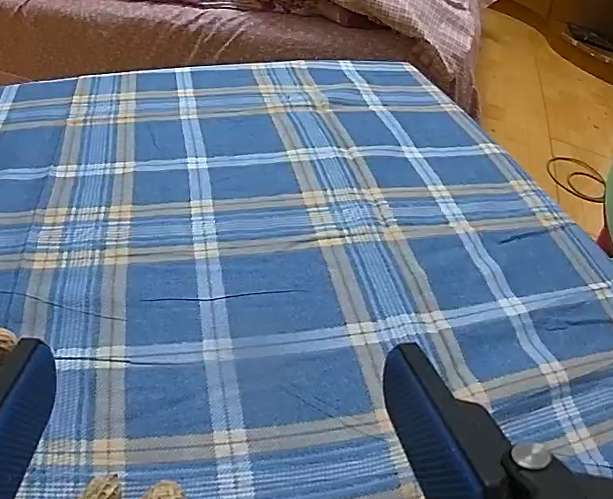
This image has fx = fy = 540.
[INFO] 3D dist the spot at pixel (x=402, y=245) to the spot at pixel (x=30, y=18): 1048 millimeters
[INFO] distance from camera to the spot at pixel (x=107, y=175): 324 millimeters
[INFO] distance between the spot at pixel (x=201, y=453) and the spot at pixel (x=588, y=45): 2732 millimeters
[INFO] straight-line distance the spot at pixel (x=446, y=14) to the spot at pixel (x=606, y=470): 819 millimeters
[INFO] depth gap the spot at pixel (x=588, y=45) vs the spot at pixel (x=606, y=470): 2066 millimeters
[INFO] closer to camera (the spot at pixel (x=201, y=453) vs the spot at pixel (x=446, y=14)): The spot at pixel (x=201, y=453)
